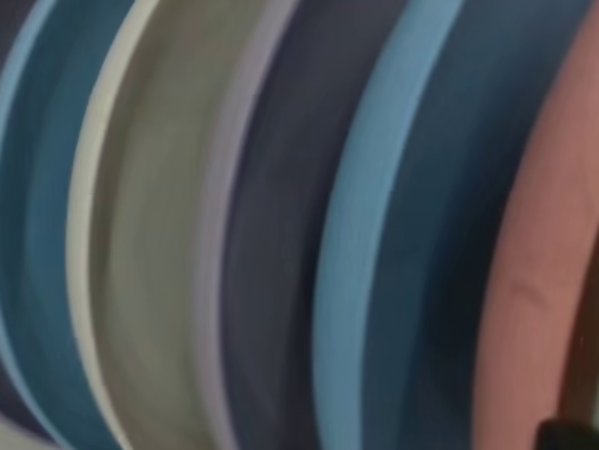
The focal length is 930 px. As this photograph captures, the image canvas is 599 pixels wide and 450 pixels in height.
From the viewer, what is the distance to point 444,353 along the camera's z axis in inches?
7.44

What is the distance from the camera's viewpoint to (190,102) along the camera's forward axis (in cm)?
22.0

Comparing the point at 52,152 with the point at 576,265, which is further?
the point at 52,152

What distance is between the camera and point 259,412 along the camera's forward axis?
20.3 centimetres

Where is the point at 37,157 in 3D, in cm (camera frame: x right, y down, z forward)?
(-6.3, -1.6, 22.7)

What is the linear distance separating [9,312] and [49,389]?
0.026 meters

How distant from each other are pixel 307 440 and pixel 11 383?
0.340 ft

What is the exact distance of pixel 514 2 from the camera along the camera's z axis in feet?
0.602

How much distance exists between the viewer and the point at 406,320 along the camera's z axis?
179 millimetres

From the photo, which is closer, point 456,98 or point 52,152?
point 456,98

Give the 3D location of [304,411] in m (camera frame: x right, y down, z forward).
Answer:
(0.001, 0.043, 0.212)

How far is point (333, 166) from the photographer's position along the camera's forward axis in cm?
20.3

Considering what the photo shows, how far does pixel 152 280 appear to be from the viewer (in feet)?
0.721

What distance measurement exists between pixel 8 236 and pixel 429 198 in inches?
4.25

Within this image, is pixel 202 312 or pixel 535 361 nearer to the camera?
pixel 535 361

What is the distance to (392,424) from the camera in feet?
0.603

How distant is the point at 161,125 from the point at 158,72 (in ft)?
0.039

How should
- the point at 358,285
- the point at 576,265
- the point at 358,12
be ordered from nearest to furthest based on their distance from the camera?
the point at 576,265 < the point at 358,285 < the point at 358,12

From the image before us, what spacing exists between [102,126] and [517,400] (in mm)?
110

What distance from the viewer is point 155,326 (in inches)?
8.76

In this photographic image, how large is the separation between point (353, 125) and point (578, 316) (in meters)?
0.065

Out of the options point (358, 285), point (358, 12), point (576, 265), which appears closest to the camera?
point (576, 265)

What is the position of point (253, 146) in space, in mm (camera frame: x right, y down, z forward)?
(-9, -16, 189)
